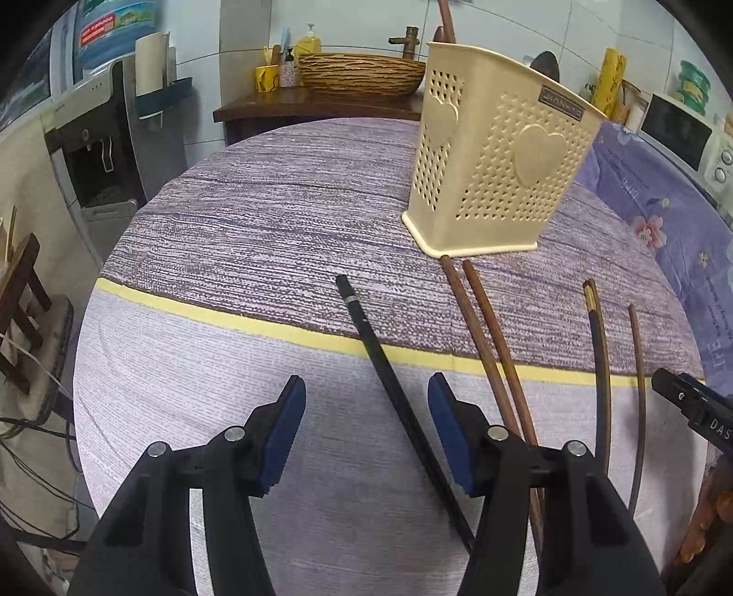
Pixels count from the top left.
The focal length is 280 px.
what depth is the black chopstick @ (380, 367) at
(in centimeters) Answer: approx. 14.7 centimetres
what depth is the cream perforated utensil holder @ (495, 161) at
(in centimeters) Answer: approx. 14.7 centimetres
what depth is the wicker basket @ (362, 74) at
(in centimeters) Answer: approx. 52.6 centimetres
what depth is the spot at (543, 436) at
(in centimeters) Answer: approx. 12.7 centimetres
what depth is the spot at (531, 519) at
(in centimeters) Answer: approx. 9.6 centimetres
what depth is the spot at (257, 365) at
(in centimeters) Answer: approx. 14.1 centimetres
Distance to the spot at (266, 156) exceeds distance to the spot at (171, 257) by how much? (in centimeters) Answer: approx. 12.1 centimetres
